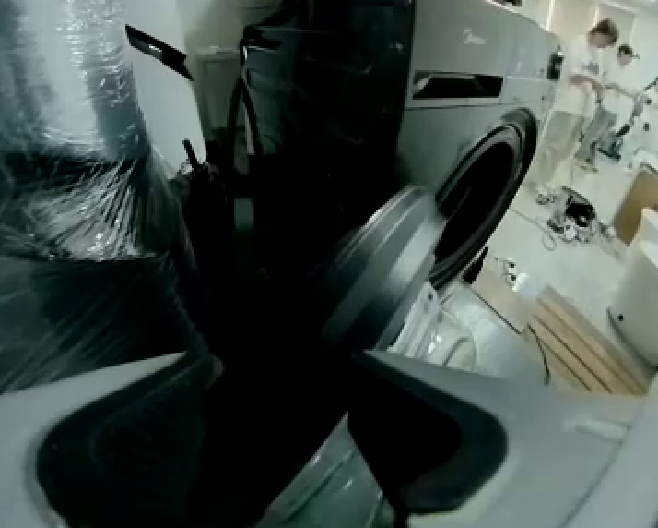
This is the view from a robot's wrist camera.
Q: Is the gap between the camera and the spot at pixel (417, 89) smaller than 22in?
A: Yes.
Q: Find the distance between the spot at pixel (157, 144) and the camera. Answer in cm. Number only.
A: 79.7
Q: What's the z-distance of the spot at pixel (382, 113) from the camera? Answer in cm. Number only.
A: 29.0
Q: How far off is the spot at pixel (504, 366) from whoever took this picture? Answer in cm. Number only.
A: 88.3
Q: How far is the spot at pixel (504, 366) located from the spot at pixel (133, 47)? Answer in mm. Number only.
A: 1570
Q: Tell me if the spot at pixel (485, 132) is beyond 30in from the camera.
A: No.
